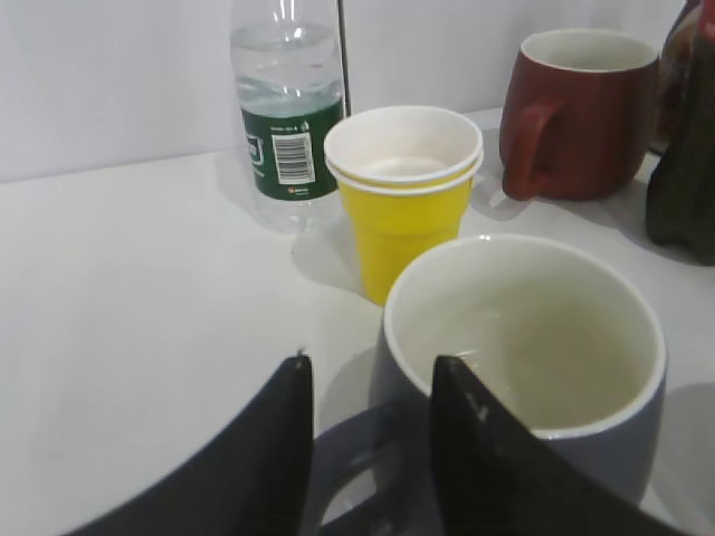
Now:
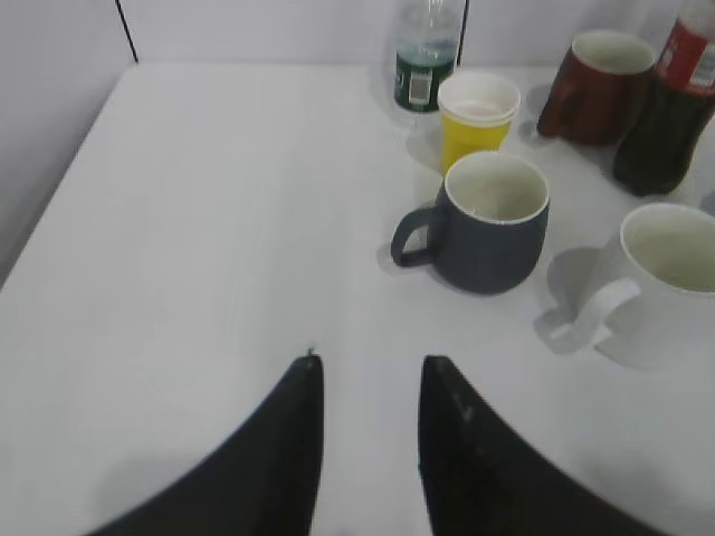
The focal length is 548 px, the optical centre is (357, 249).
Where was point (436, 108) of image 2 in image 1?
[330, 185]
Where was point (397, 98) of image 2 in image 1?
[260, 185]
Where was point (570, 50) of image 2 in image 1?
[521, 60]
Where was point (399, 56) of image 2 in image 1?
[245, 111]
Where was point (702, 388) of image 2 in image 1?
out of view
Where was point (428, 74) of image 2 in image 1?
[301, 129]
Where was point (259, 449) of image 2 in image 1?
on the gripper
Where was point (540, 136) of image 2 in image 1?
[508, 202]
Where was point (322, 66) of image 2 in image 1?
[138, 165]
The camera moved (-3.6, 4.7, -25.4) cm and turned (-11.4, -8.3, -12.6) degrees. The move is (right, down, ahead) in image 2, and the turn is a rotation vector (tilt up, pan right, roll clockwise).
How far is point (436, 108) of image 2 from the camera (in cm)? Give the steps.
Same point in image 1: (330, 185)
Lens distortion: small
Without the rotation = (330, 185) rotated by (11.4, 8.3, 12.6) degrees = (438, 75)
Parallax in y = 75 - 108 = -33 px
Pixels from centre = 75 - 249 = -174 px
Depth = (focal length × move down - pixels from centre × move ahead) / parallax = (548 × 4.7 - (-174) × (-25.4)) / (-33) = (2575.6 - 4419.6) / (-33) = -1844 / (-33) = 55.9 cm
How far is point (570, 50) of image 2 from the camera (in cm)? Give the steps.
Same point in image 1: (521, 60)
Lens distortion: small
Without the rotation = (521, 60) rotated by (11.4, 8.3, 12.6) degrees = (690, -31)
Parallax in x = 690 - 570 = 120 px
Pixels from centre = 690 - 357 = 333 px
Depth = (focal length × move right - pixels from centre × move ahead) / parallax = (548 × (-3.6) - 333 × (-25.4)) / 120 = (-1972.8 - (-8458.2)) / 120 = 6485.4 / 120 = 54.0 cm
